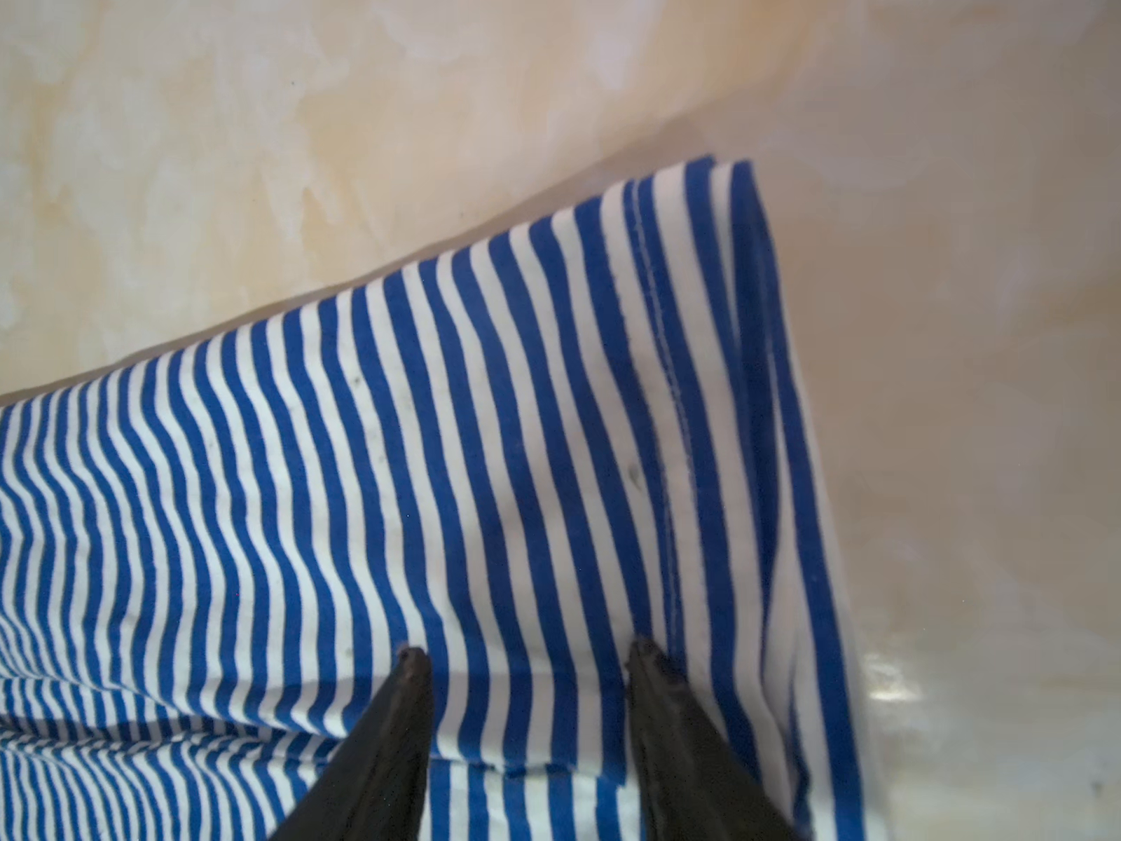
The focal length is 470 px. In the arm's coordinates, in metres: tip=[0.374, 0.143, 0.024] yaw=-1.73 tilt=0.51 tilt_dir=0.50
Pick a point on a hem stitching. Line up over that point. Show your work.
Hem stitching: at (667, 366)
Where the gripper would land: (535, 646)
Error right in the image: about 0.026 m
Error up in the image: about 0.057 m
Image right, in the arm's axes = (cos(yaw), sin(yaw)) = (cos(-1.73), sin(-1.73)) = (-0.159, -0.987)
Image up, in the arm's axes = (-sin(yaw), cos(yaw)) = (0.987, -0.159)
Move = error right * image right + error up * image up = 0.026 * (-0.159, -0.987) + 0.057 * (0.987, -0.159) = (0.052, -0.035) m
Goal = tip + move = (0.374, 0.143) + (0.052, -0.035) = (0.426, 0.108) m
Distance to move = sqrt(0.052^2 + (-0.035)^2) = 0.063 m
Lined up already (within 0.02 m)? 0.063 >= 0.02, so no
